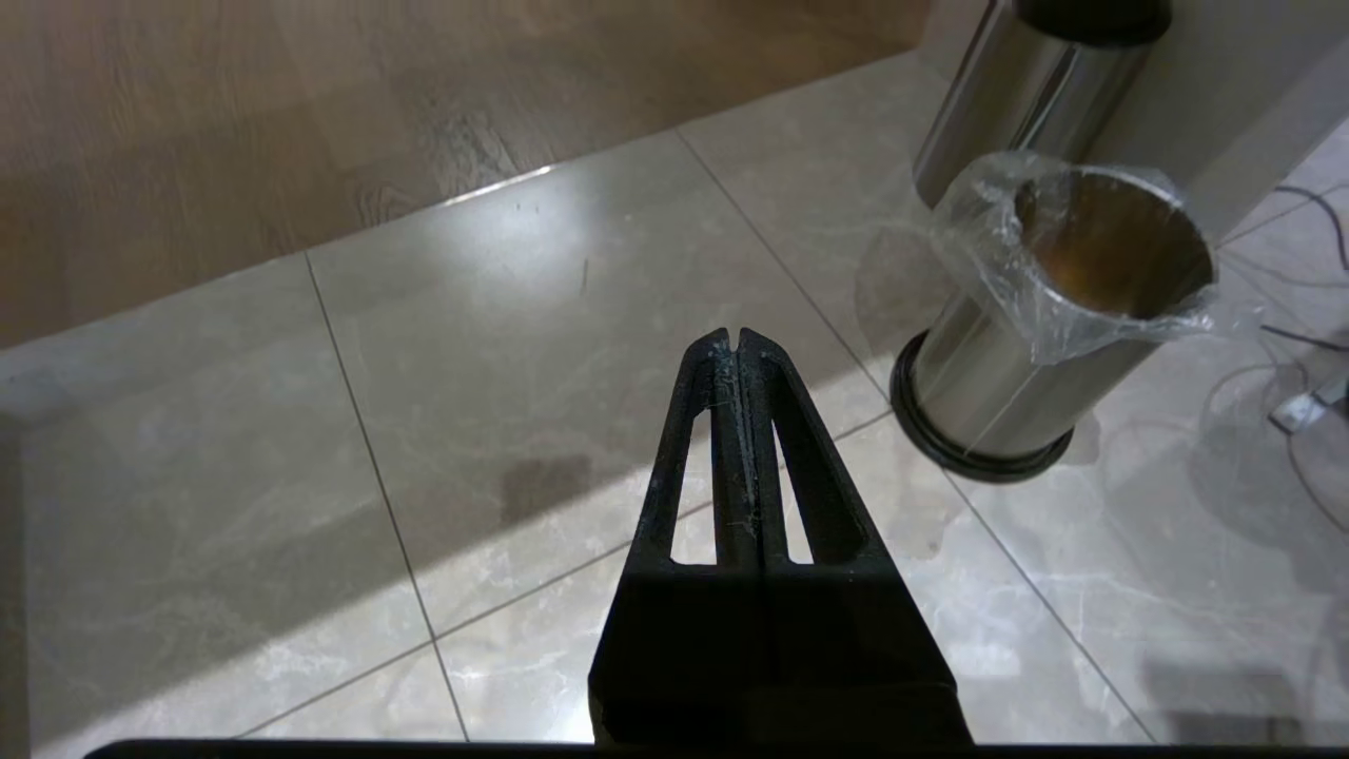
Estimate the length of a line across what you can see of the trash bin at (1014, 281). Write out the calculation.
True size ≈ 24.9 cm
Edge pixels: (946, 197), (1105, 393)
Size in pixels = sqrt((1105 - 946)^2 + (393 - 197)^2) = 252 px
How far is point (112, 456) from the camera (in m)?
0.818
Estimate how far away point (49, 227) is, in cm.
101.6
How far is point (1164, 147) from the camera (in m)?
0.932
